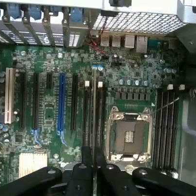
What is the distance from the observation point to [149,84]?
0.332 metres

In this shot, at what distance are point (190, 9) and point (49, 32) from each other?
0.495 ft

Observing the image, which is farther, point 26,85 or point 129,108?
point 129,108

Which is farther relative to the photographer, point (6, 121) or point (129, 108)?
point (129, 108)

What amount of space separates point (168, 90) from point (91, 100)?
0.425 feet

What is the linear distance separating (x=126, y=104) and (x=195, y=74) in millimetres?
116

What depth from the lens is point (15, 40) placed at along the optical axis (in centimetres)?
26.3

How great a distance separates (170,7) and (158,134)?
22.4 centimetres

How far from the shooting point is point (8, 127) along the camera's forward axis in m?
0.295

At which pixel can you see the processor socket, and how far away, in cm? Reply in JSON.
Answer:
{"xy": [130, 138], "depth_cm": 33.1}

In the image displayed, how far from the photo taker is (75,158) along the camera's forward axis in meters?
0.318

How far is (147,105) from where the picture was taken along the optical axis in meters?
0.333

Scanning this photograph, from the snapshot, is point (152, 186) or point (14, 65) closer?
point (152, 186)

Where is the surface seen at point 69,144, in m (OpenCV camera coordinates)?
(-0.047, 0.076, 0.315)

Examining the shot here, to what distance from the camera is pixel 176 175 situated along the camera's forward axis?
0.332m

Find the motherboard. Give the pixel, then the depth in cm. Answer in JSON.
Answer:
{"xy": [49, 121], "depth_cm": 30.6}

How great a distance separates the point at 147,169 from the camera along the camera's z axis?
0.107 metres

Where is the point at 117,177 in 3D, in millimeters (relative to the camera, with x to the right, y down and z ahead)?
(10, 39, 96)

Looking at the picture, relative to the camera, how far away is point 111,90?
1.055 ft
